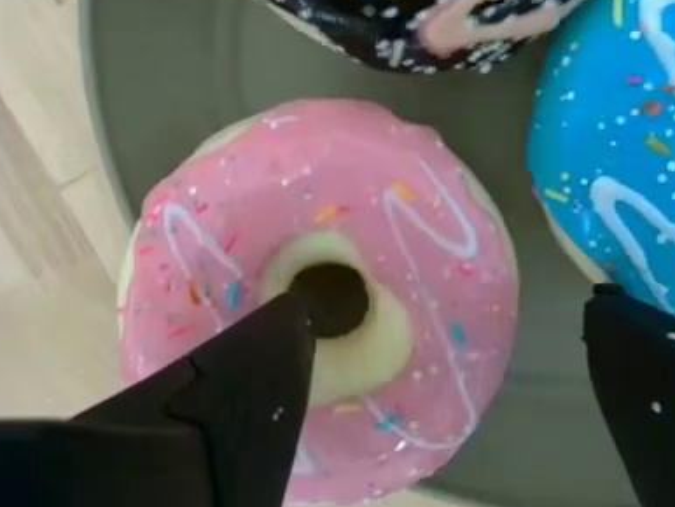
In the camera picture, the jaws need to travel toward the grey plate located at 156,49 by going up.
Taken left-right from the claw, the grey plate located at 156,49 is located 6.8 centimetres to the left.
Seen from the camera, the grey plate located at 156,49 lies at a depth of 13.6 centimetres.
